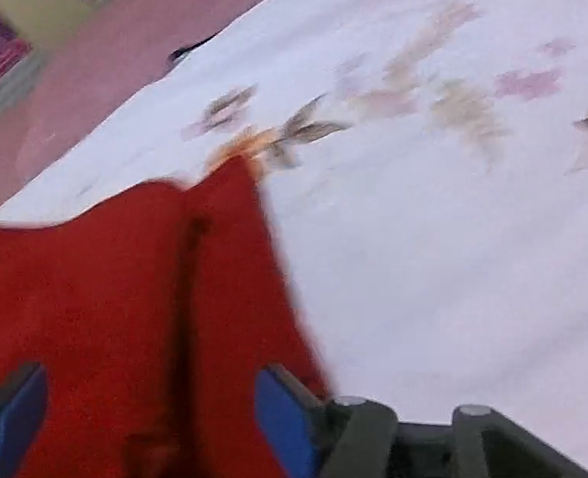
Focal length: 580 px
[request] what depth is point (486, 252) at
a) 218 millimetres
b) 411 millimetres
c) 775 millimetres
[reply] a)
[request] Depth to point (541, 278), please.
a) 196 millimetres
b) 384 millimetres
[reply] a)
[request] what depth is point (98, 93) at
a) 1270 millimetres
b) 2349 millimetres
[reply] a)
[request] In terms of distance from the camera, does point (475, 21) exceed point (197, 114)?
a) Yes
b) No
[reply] b)
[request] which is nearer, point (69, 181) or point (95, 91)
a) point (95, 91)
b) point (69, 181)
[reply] b)
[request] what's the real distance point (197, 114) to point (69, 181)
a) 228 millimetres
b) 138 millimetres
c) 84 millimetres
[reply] b)
